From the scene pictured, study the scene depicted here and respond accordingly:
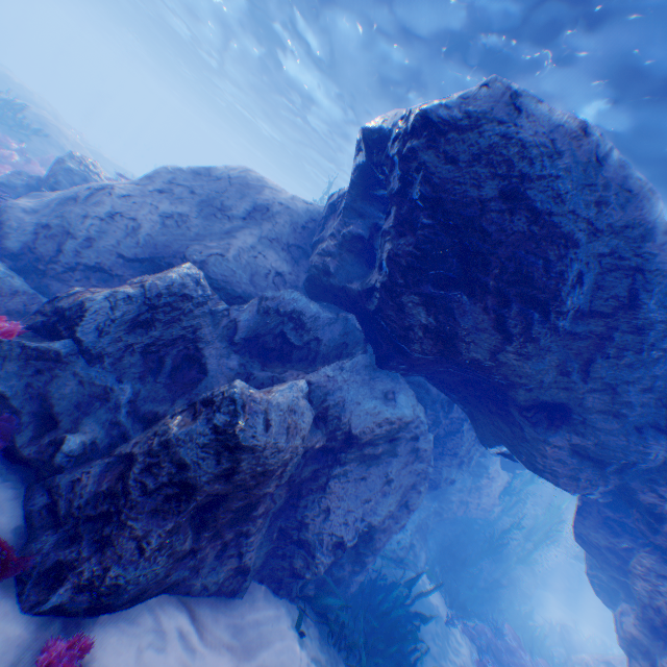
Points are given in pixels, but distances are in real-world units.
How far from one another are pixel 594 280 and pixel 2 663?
21.5 ft

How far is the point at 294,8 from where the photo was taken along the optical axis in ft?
42.4

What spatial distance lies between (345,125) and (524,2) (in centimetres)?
1309

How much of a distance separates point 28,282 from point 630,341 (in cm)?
935

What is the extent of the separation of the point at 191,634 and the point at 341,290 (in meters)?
5.06

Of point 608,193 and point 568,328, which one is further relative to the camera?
point 568,328

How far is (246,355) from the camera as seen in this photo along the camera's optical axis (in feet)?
18.0

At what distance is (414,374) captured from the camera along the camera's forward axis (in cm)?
649

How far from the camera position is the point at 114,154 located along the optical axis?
49.8m

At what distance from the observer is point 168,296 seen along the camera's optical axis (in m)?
4.40

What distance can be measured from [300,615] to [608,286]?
633 centimetres

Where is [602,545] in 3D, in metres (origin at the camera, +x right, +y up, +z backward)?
(5.35, -4.21, -6.62)

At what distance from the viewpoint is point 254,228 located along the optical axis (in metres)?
6.68

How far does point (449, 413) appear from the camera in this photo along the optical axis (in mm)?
7910

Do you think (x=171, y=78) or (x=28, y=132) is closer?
(x=28, y=132)

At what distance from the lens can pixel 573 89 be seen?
27.0 feet

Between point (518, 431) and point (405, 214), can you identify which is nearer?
point (405, 214)

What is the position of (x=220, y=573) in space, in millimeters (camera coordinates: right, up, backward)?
(-1417, -3011, -4180)

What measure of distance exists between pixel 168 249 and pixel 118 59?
80.4m

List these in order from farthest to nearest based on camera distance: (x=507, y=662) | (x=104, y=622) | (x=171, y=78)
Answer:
(x=171, y=78) > (x=507, y=662) > (x=104, y=622)

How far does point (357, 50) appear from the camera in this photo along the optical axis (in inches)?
493

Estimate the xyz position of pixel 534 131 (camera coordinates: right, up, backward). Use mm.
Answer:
(2265, 2277, -3766)

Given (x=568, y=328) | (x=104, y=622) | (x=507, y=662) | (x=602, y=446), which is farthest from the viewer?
(x=507, y=662)
